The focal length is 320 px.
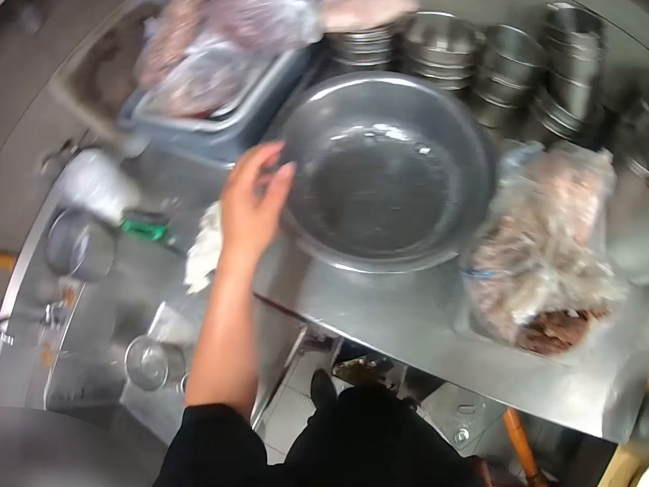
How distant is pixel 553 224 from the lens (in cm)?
36.6

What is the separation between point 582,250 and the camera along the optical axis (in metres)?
0.355

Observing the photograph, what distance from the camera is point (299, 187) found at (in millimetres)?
615

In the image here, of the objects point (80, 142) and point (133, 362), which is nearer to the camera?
point (80, 142)

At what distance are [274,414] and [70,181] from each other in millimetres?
1265

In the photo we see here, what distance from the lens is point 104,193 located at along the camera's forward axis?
1.953 ft

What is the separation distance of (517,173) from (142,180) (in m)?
0.840

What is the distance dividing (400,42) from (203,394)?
2.209ft

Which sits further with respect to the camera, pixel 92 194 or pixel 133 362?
pixel 133 362

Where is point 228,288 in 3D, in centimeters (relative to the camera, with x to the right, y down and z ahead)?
(-11.2, 5.2, 36.2)

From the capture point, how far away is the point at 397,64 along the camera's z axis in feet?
1.940

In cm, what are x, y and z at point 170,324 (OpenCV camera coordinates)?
(-54.1, 28.1, 101.7)

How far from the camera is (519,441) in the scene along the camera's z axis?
88.9 centimetres

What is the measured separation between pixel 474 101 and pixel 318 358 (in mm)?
1181

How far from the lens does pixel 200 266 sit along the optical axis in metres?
0.598

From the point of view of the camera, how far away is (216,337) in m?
0.363

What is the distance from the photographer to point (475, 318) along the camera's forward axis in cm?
41.4

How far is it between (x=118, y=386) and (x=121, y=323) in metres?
0.228

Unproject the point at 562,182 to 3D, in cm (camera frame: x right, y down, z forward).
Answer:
(38.0, -10.2, 40.6)

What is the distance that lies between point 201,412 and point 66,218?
0.701m
